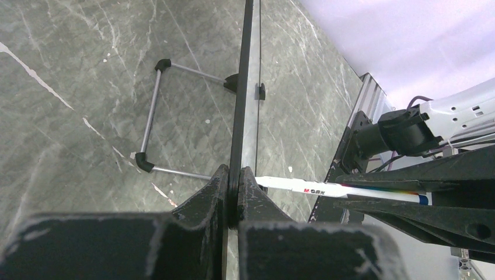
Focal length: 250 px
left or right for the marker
right
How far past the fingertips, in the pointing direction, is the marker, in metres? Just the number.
0.008
